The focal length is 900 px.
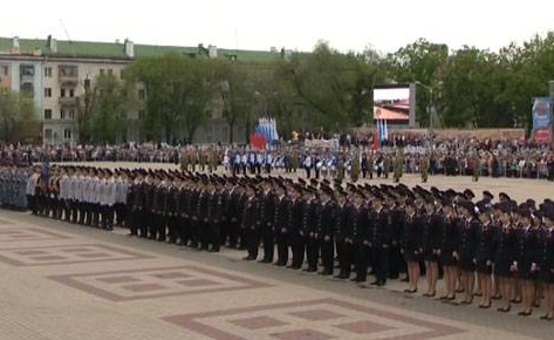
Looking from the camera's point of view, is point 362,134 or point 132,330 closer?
point 132,330

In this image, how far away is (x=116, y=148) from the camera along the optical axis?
74827mm

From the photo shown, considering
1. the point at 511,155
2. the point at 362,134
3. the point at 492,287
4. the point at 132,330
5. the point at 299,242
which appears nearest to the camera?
the point at 132,330

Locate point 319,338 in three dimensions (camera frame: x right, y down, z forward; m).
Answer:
(0.56, 2.23, 11.99)

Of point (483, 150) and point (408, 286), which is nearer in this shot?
point (408, 286)

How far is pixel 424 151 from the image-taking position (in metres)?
50.2

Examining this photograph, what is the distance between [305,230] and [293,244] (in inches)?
23.2

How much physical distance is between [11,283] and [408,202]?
724cm

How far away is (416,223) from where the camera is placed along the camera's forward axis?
15171 millimetres

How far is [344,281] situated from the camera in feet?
54.8

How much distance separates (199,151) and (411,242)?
133ft

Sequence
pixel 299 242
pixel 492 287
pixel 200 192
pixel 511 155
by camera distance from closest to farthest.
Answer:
pixel 492 287 → pixel 299 242 → pixel 200 192 → pixel 511 155

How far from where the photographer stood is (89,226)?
26.5 meters

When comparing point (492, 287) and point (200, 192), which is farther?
point (200, 192)

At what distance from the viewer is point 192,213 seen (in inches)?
848

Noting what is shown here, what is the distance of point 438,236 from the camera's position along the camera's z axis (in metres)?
14.7

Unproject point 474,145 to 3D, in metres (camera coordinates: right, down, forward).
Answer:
(12.16, -1.47, 54.56)

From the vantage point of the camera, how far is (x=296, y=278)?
56.0 feet

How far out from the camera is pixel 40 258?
19.9 meters

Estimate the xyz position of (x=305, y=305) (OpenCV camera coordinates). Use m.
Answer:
(0.45, 2.13, 14.28)

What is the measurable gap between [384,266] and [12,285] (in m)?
6.59

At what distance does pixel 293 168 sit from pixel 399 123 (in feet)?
71.6

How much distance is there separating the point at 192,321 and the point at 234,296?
2.18 metres
